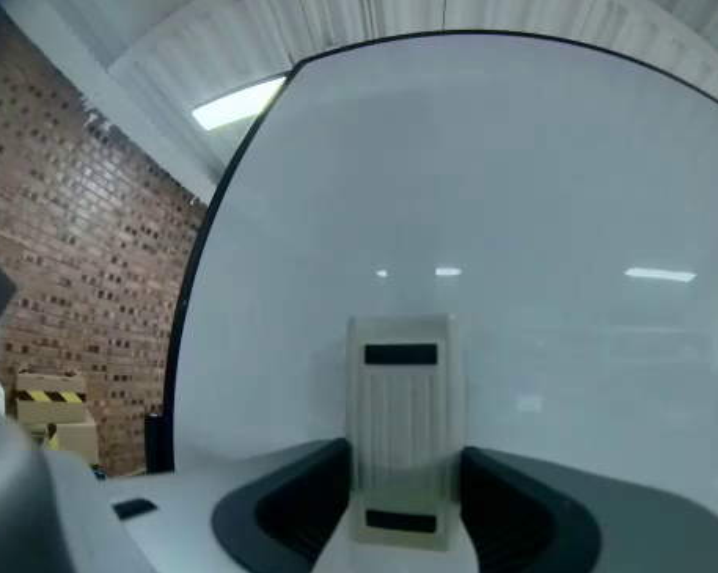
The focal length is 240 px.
If you measured straight from the point at (343,214) to the point at (440,308) with a ruler, what would you get in centimeters?
10.7 centimeters.
Is it more than 38 centimeters from the camera to the point at (396,212)?
Nope.
Tell me the distance from the viewpoint to the point at (206,203). Measure in centimeters.
224.5 centimeters.
Measure the straight-line distance from the point at (467,192) to the point at (214,209). Measure in centimeters.
25.8 centimeters.
how far away is the point at (214,209) from the camera in this shot
Measure in centimeters.
25.4 centimeters.
